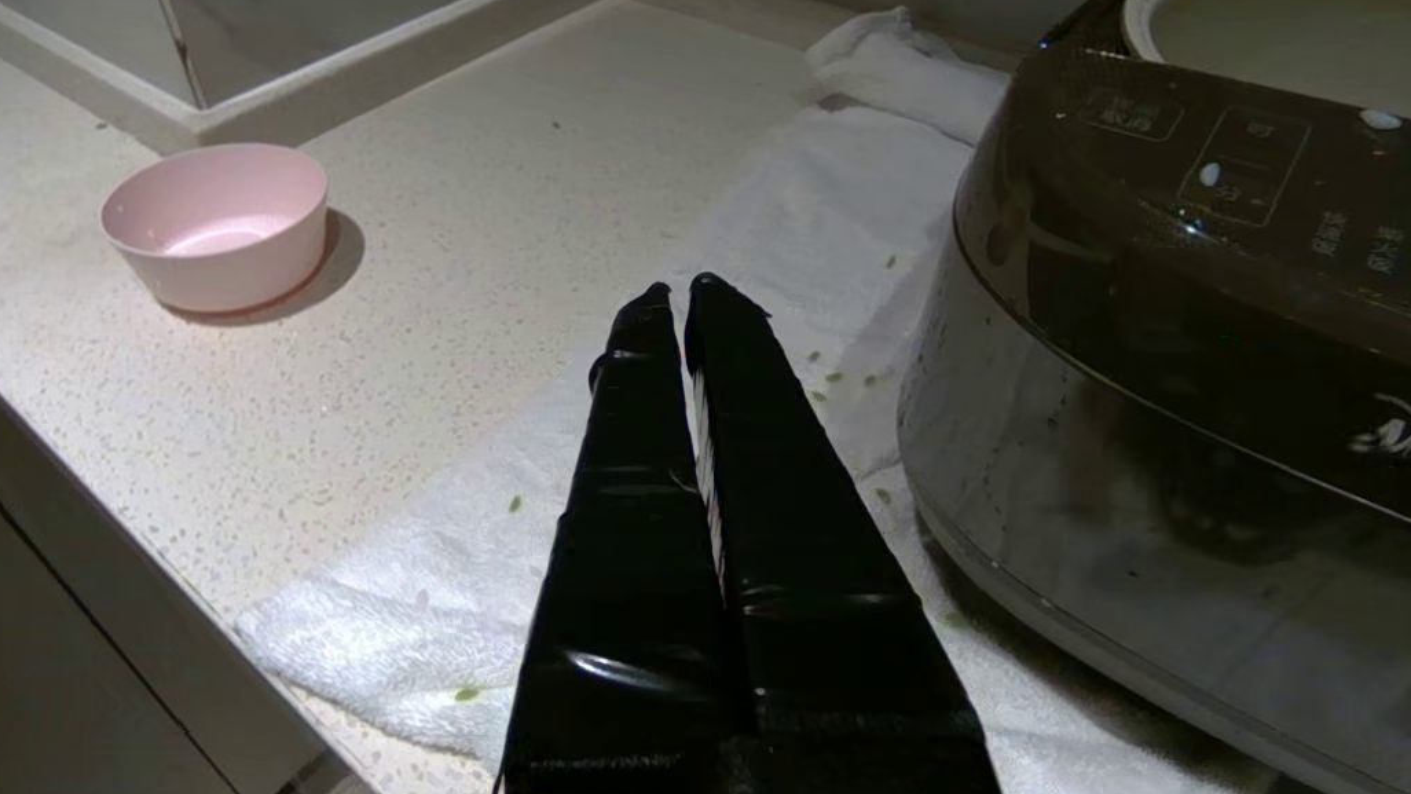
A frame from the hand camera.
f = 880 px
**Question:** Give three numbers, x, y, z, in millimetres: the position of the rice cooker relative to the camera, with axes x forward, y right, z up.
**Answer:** (203, 137, -9)

